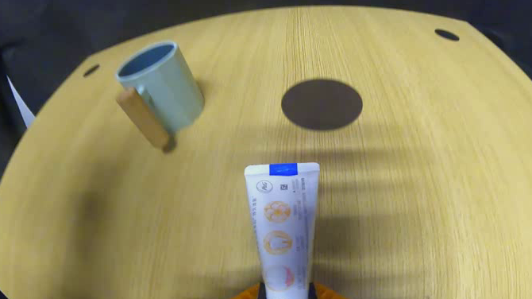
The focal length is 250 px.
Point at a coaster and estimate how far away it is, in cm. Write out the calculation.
Location: (321, 104)
Edges: (281, 104), (362, 104)
Apparent size = 362 - 281 = 81 px
Physical size ≈ 8.9 cm
Depth = focal length × physical size / apparent size = 250 × 8.9 / 81 = 27.5 cm
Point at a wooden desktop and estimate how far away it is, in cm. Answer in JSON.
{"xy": [449, 201], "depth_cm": 18.6}
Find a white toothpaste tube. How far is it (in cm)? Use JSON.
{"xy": [282, 217], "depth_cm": 11.1}
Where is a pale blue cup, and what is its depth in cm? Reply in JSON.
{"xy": [161, 86], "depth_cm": 21.4}
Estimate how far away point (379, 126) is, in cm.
23.9
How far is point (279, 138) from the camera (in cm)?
24.3
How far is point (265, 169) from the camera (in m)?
0.11
